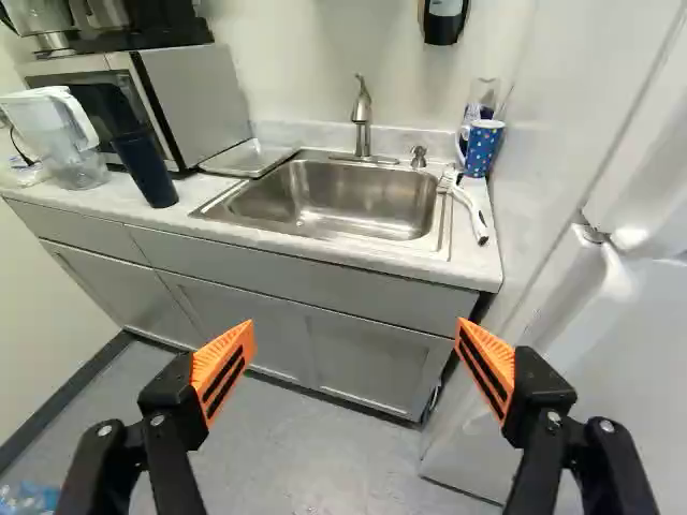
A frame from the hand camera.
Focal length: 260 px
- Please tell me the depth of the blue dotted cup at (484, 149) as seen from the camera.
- approximately 70.1 cm
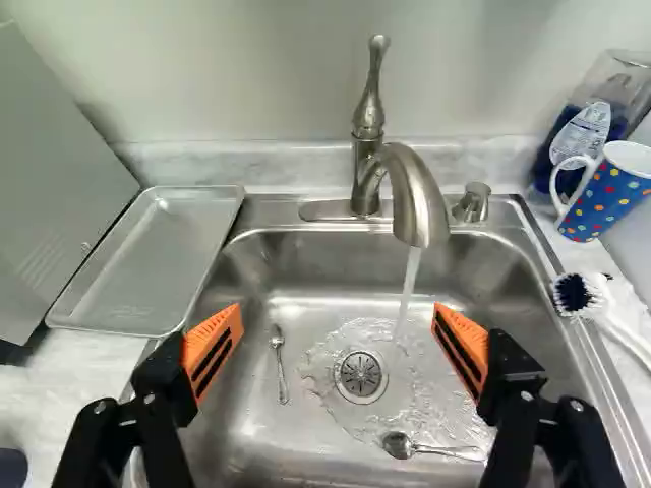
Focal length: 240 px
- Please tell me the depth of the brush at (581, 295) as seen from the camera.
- approximately 31.5 cm
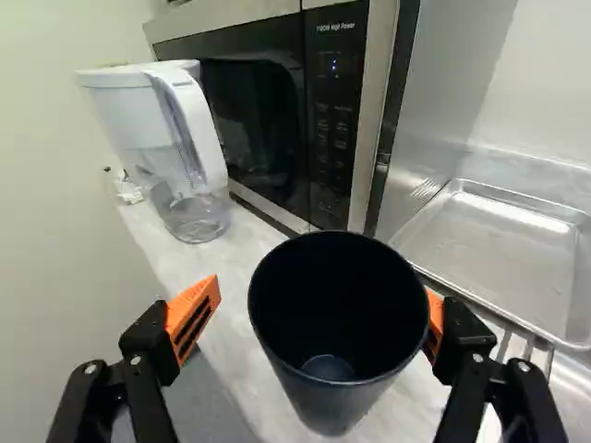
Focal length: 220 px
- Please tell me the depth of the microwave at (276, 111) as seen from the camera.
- approximately 26.5 cm
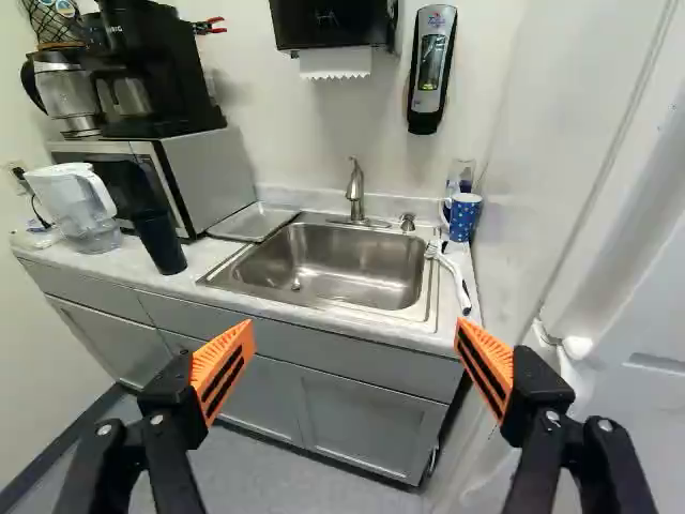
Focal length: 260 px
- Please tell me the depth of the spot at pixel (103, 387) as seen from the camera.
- approximately 119.1 cm
